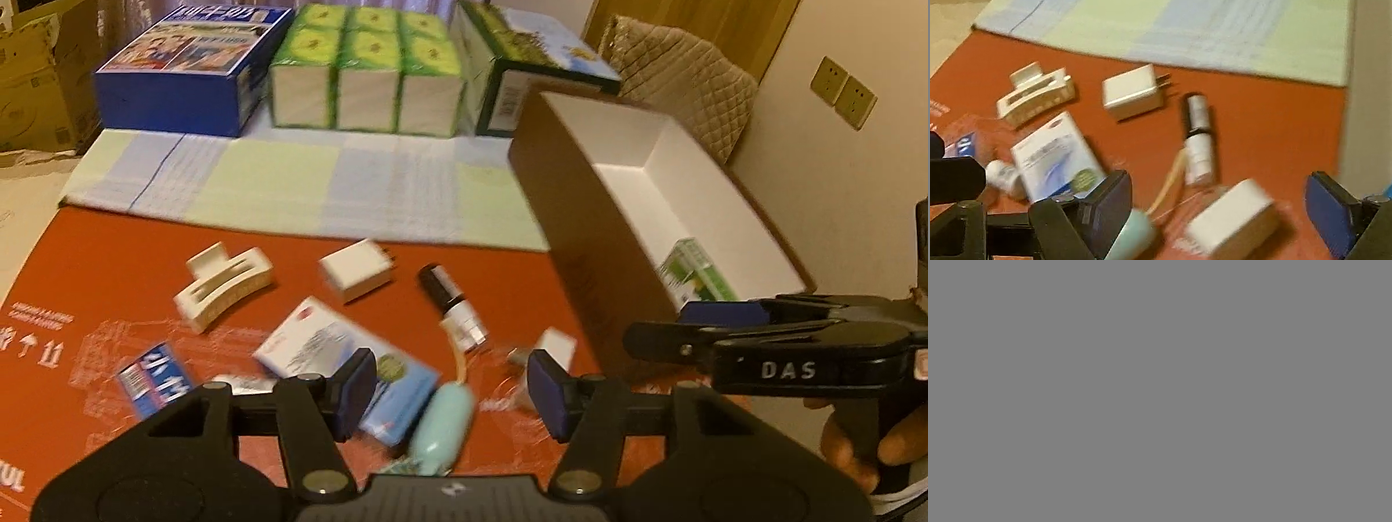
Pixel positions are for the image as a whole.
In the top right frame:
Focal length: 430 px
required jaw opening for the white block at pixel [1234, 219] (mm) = 57
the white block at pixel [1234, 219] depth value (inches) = 10.2
